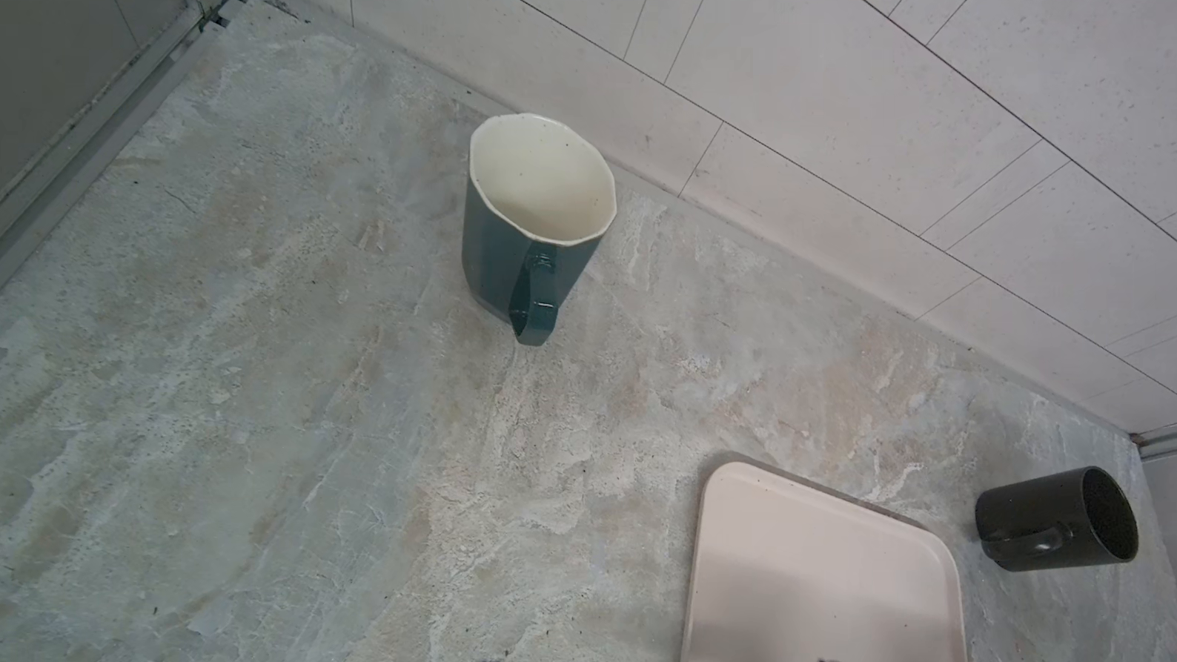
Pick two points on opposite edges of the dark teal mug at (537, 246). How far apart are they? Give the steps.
True size ≈ 12.8 cm
Edges: (529, 345), (548, 119)
Size in pixels = √((548 - 529)² + (345 - 119)²) = 227 px
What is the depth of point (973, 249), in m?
0.52
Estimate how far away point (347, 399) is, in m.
0.30
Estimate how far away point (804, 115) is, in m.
0.43
